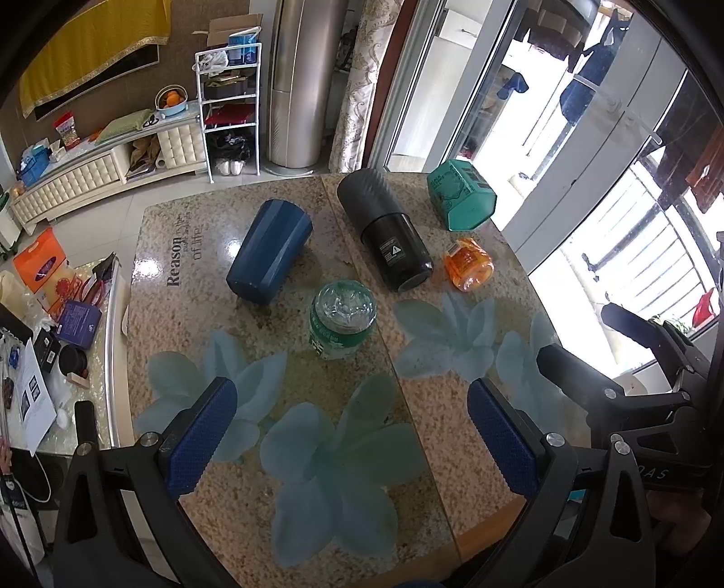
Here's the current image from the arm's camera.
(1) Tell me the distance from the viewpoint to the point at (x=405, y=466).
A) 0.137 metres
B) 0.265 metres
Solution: B
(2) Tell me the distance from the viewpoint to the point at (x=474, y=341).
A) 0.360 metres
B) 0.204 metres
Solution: A
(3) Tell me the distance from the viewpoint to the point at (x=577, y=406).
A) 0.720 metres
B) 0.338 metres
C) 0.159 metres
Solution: B
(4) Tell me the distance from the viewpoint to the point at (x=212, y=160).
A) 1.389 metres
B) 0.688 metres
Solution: A
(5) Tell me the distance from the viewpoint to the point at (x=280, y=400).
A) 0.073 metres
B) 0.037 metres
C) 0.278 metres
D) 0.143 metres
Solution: C
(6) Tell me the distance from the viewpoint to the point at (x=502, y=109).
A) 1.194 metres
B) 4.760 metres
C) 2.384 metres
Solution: A
